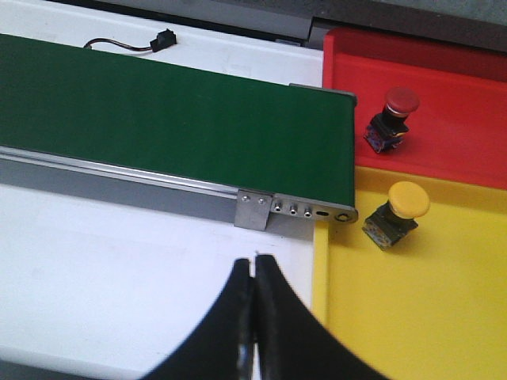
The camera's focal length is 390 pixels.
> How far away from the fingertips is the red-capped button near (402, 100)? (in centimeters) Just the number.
37.6
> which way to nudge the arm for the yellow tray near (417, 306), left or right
right
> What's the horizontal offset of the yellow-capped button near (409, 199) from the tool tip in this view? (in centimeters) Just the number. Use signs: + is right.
14.1
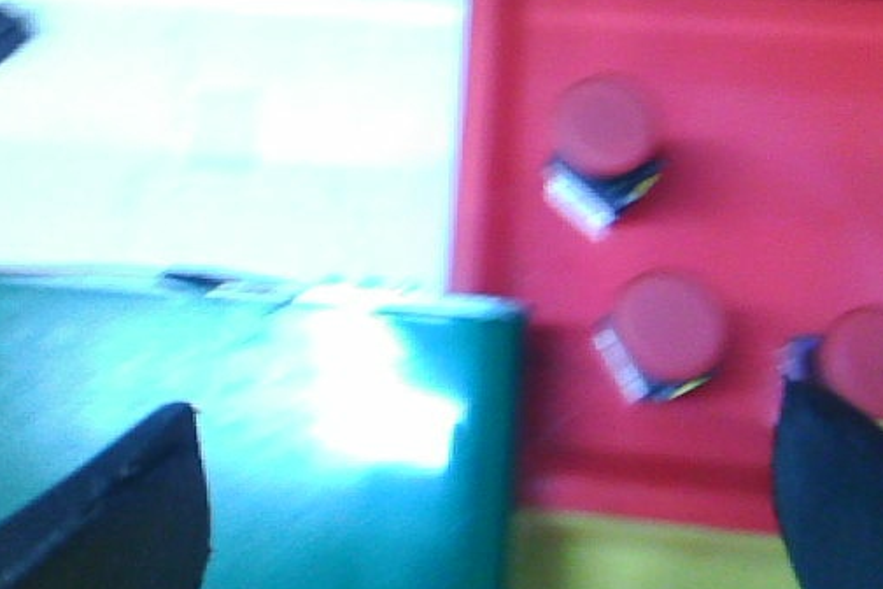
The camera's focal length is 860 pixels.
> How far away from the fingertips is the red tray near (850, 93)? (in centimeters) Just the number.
31.9
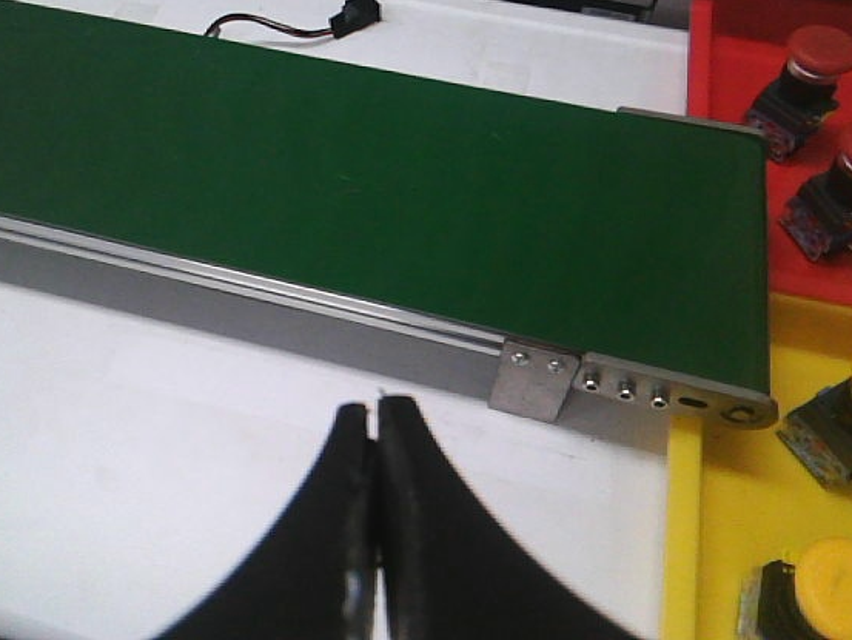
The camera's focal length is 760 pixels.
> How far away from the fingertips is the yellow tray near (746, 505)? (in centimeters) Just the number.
30.7
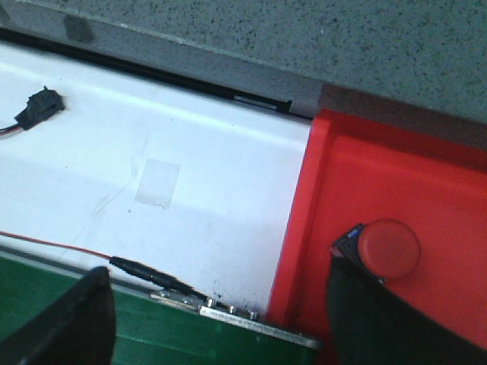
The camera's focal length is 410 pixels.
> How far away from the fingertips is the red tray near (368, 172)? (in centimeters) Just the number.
26.5
